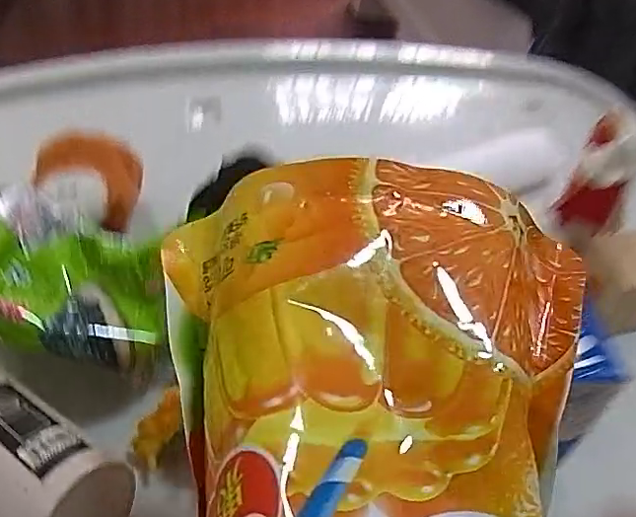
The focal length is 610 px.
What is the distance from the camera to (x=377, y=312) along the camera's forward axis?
0.279 feet

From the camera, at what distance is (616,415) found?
0.756 ft

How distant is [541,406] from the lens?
8.6 centimetres

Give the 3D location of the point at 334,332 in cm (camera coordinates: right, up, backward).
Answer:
(0.2, -1.0, -8.4)

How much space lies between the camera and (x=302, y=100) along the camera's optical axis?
374mm

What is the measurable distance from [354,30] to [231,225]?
1.42m

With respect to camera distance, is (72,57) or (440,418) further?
(72,57)

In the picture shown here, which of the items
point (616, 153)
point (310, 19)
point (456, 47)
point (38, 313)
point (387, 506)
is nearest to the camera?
point (387, 506)

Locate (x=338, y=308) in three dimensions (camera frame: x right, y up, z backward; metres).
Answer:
(0.003, -0.007, -0.085)

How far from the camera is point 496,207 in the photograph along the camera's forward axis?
0.329ft

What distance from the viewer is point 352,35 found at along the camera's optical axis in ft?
4.52

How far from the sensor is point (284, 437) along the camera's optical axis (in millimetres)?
77

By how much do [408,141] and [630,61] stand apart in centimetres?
24.5

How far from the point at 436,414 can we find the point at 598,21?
54.7 cm

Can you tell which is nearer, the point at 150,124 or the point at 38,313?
the point at 38,313

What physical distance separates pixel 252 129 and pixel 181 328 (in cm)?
25.6

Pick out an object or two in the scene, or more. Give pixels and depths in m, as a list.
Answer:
- green snack bag (19,267): 0.182 m
- orange juice pouch (374,376): 0.081 m
- white paper cup (9,475): 0.136 m

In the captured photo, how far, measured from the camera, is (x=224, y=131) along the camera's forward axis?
341 millimetres
